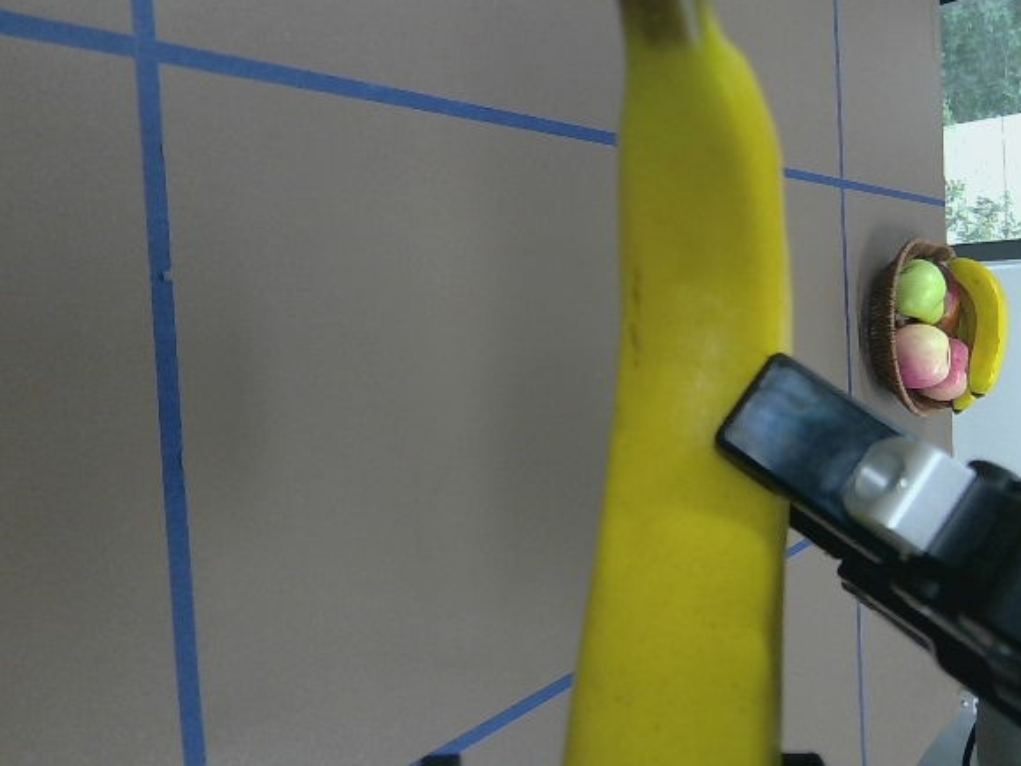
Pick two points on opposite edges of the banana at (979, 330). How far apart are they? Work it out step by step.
True size ~ 17.9 cm
Endpoints: (977, 261), (981, 395)
Size in the image = sqrt((981 - 977)**2 + (395 - 261)**2) = 134 px
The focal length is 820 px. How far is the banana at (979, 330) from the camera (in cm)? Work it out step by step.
Depth = focal length * true size / size in the image = 820 * 17.9 / 134 = 109.5 cm
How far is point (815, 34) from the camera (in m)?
0.909
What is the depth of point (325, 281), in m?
0.442
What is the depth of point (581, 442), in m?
0.603
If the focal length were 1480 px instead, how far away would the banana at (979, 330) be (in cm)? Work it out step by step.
Depth = focal length * true size / size in the image = 1480 * 17.9 / 134 = 197.7 cm
